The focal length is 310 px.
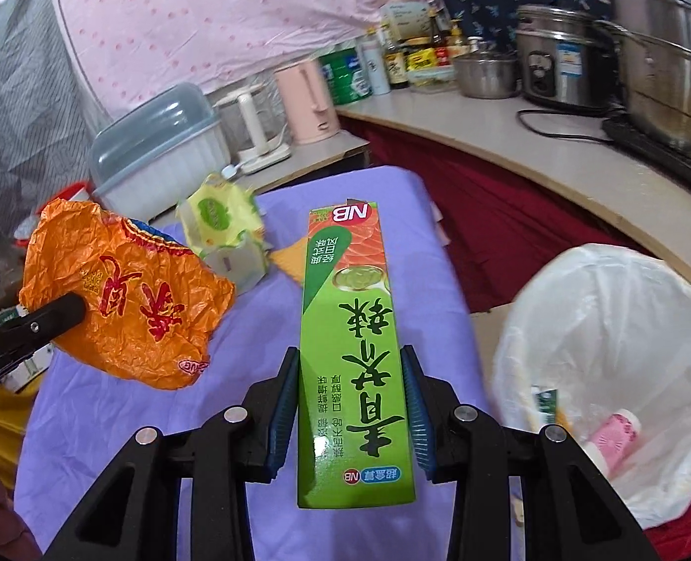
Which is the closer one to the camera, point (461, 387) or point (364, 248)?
point (364, 248)

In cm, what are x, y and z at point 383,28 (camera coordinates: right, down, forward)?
(12.1, -83.0, 75.1)

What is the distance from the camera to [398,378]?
10.5 centimetres

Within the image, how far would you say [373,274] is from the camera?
13.5cm

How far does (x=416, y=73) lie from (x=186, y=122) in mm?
651

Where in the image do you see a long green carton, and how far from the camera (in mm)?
(354, 334), 119 mm

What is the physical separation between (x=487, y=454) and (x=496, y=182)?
526mm

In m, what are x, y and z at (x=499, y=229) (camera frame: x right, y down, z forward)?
(0.322, -0.108, 0.584)

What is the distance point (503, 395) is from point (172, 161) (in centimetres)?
80.6

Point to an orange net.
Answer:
(289, 260)

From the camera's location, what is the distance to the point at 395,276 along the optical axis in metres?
0.316

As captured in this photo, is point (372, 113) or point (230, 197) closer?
point (230, 197)

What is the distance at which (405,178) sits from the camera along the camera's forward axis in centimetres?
47.2

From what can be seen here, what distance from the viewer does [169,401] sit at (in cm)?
25.9

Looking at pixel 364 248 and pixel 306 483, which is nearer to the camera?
pixel 306 483

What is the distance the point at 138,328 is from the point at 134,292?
0.020m

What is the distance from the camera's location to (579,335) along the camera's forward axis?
0.950 feet

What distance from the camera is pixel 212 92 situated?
2.512ft

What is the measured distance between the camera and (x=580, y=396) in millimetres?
318

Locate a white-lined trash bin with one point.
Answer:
(622, 344)
